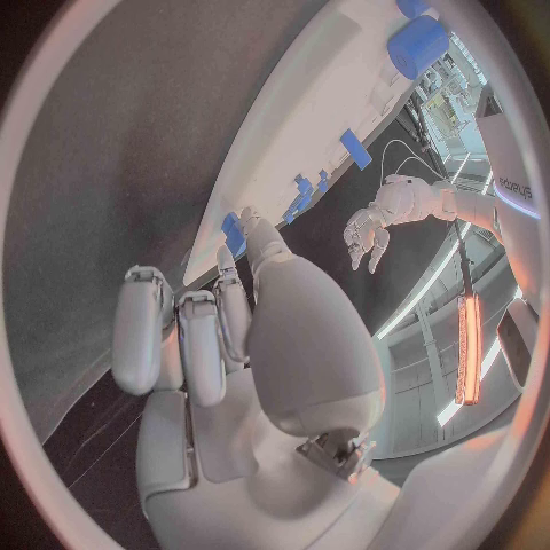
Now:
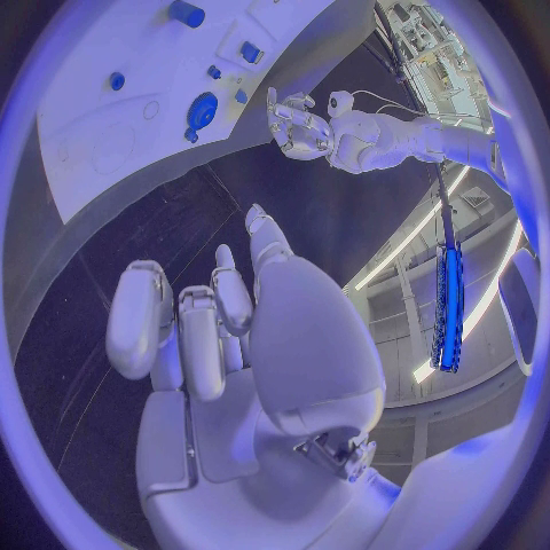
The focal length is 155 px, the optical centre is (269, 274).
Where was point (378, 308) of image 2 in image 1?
[399, 357]
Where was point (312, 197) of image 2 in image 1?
[344, 256]
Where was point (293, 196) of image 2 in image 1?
[328, 255]
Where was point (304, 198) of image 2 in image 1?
[337, 257]
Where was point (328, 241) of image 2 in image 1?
[357, 296]
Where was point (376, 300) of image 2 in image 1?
[397, 348]
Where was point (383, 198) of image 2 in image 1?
[407, 253]
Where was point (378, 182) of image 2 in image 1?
[403, 239]
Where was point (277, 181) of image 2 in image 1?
[315, 241]
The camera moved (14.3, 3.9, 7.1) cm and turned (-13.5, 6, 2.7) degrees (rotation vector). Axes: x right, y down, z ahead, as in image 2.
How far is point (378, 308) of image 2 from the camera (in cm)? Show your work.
Same point in image 1: (399, 357)
Lens distortion: too large to triangulate
Estimated depth ~ 261.0 cm
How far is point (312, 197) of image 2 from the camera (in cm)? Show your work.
Same point in image 1: (344, 256)
Lens distortion: too large to triangulate
Estimated depth ~ 98.6 cm
